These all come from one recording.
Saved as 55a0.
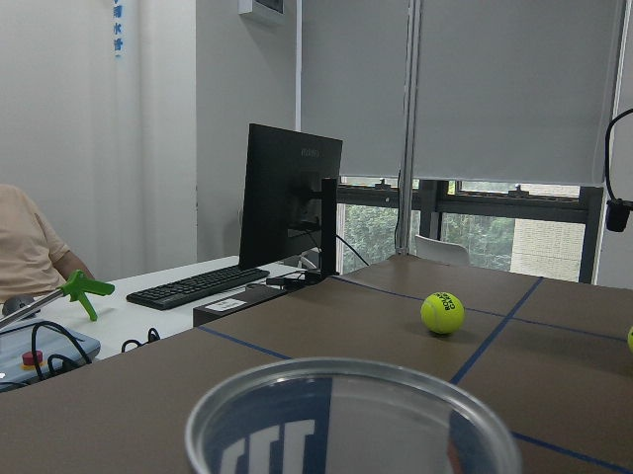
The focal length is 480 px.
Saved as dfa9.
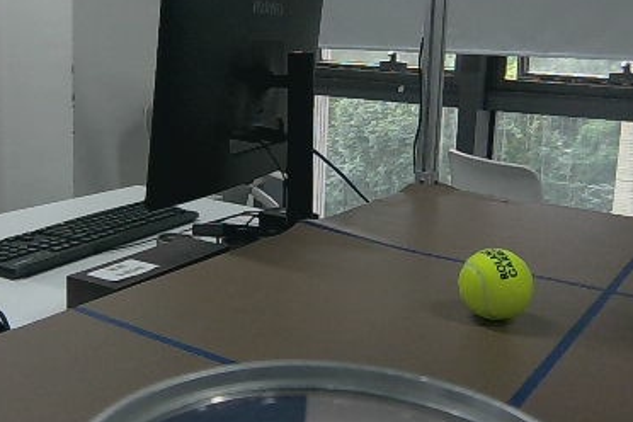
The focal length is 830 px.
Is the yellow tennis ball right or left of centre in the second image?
right
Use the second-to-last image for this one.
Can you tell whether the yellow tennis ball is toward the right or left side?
right
